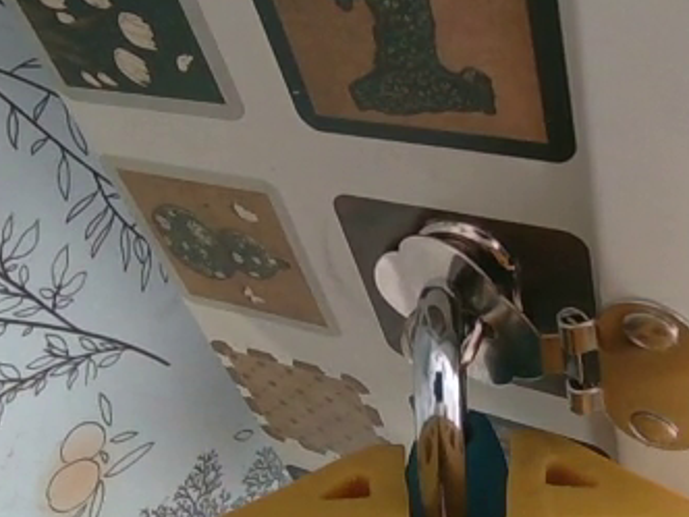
[request] Check which of the surface at [351, 493] and the surface at [144, 306] is farther from the camera.
1. the surface at [144, 306]
2. the surface at [351, 493]
[reply] 1.
[request] Depth reading at the surface at [1, 293]?
1. 130 mm
2. 279 mm
[reply] 1.
[request] How far off is the surface at [75, 314] from whoever took this picture?
1. 67 mm
2. 32 mm
3. 142 mm
[reply] 3.
